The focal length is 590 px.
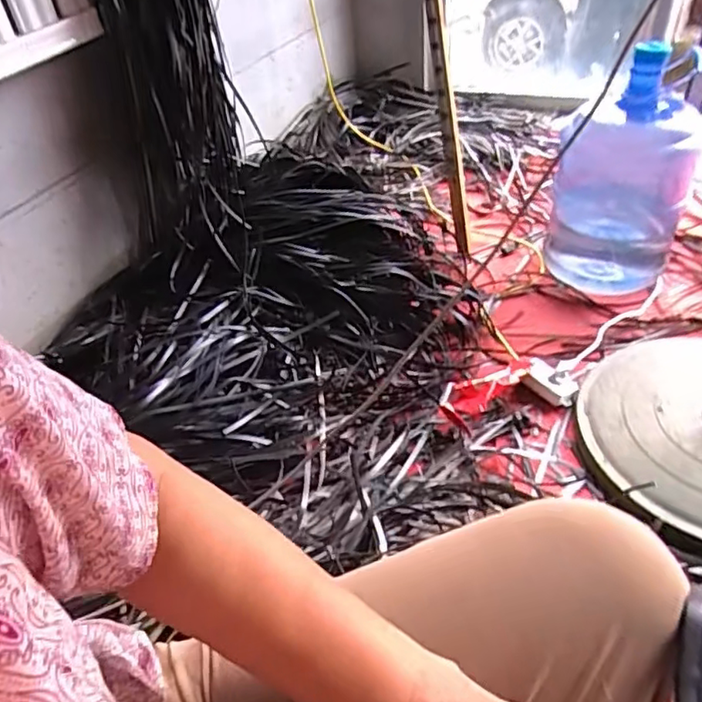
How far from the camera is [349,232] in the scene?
55.00 inches

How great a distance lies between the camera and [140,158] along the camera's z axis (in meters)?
1.26

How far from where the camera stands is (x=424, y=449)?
1.04 meters

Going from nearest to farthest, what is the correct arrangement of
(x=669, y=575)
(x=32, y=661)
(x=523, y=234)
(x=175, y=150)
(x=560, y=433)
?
1. (x=32, y=661)
2. (x=669, y=575)
3. (x=560, y=433)
4. (x=175, y=150)
5. (x=523, y=234)

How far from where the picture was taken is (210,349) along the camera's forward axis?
1113mm

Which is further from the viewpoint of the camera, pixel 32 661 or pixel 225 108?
pixel 225 108

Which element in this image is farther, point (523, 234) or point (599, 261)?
point (523, 234)

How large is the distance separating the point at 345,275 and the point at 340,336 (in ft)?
0.55

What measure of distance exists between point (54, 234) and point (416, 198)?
3.243ft

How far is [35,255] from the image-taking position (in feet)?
4.05

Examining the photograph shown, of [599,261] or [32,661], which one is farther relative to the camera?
[599,261]

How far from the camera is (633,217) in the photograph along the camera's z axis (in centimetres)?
130.2

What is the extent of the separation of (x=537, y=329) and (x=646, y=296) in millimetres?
259

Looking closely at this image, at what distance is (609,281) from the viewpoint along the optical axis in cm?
136.4

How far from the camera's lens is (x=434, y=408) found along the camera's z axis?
3.643ft

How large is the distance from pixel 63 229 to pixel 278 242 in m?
0.48

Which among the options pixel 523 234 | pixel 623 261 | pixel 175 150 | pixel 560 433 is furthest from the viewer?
pixel 523 234

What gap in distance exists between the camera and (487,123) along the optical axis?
203.7 centimetres

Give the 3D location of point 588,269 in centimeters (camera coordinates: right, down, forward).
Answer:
(54.5, -19.1, 141.1)

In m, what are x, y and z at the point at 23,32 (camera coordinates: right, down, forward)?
(-0.592, -0.577, 0.998)

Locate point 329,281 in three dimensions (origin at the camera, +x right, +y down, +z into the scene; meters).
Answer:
(-0.051, -0.155, 1.288)

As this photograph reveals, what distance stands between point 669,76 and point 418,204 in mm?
725

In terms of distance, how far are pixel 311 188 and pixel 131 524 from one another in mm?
1266
